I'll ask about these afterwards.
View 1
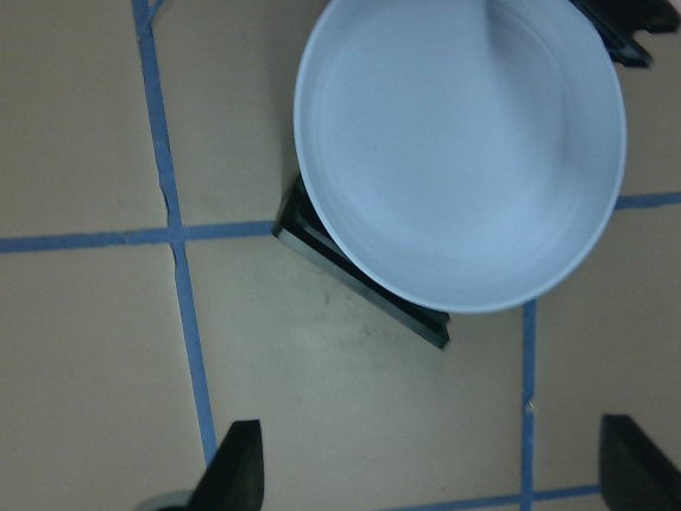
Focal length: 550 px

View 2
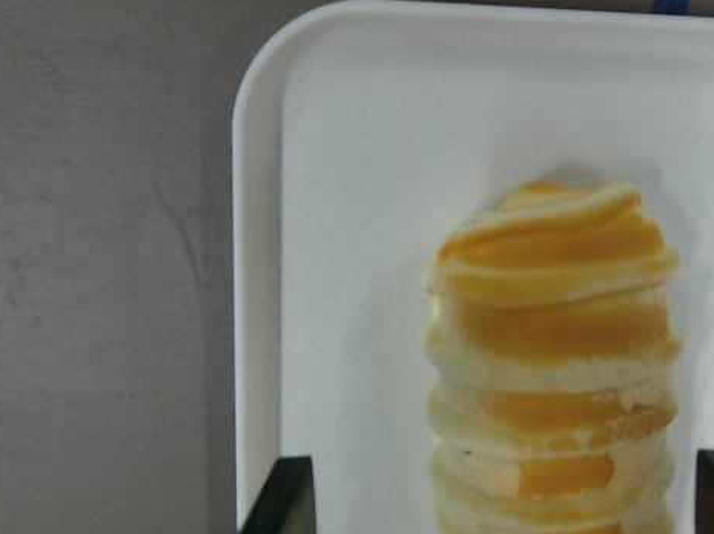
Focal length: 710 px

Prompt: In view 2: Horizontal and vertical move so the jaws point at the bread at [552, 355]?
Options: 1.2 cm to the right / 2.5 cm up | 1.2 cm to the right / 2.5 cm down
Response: 1.2 cm to the right / 2.5 cm up

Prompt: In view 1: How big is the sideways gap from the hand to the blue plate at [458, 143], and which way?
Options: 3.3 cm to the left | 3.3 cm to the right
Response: 3.3 cm to the right

